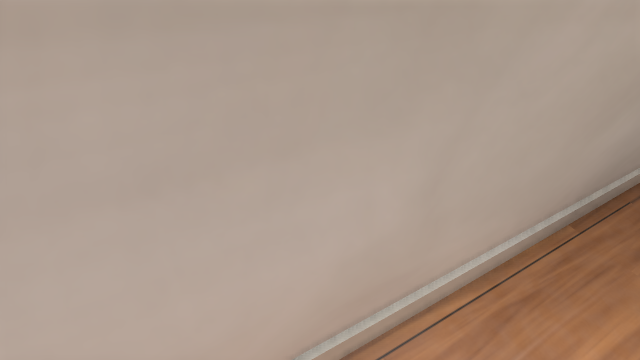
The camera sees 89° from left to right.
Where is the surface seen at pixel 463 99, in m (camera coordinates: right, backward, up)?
(0.138, -0.314, 0.077)

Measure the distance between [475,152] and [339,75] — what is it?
0.819 feet

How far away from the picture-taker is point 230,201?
24.8 centimetres

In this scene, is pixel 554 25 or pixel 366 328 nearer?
pixel 554 25

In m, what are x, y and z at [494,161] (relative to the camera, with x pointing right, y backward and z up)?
(0.236, -0.442, 0.025)

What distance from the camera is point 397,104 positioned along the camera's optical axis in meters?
0.272

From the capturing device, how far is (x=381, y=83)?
0.248m

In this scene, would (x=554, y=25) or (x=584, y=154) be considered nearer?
(x=554, y=25)

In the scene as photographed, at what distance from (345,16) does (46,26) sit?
14.7 centimetres

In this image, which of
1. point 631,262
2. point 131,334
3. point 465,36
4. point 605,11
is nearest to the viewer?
point 465,36

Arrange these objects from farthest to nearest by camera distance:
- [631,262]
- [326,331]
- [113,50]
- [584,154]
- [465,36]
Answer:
[631,262], [584,154], [326,331], [465,36], [113,50]

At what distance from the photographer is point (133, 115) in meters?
0.174

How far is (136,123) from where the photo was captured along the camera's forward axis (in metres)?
0.177

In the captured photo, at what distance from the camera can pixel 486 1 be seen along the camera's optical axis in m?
0.248

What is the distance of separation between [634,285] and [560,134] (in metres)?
0.601

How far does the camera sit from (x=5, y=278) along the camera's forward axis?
0.644ft

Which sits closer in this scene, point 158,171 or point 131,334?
point 158,171

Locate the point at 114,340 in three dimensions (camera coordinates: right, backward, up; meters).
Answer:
(-0.178, -0.284, -0.139)

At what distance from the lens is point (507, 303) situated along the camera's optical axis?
2.437 ft

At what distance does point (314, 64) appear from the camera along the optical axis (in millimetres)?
209

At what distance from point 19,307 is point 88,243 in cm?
6.5

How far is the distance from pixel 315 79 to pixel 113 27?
4.47 inches

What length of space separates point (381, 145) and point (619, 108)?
1.756 ft
